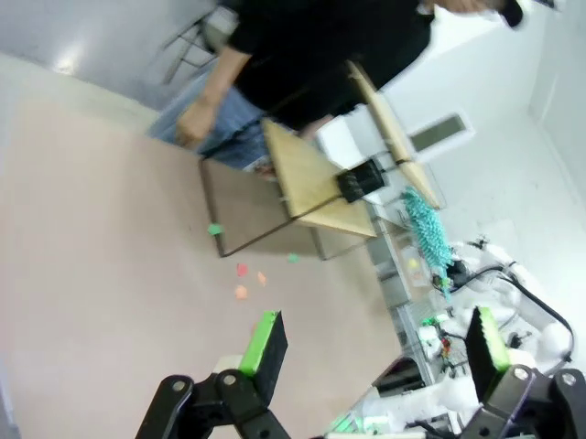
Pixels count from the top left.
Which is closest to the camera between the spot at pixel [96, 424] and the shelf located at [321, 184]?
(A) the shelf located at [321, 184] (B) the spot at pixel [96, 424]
B
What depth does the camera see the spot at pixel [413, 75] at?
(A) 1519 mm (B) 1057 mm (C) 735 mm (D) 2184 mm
D
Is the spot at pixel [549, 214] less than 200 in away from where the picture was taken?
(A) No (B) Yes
B
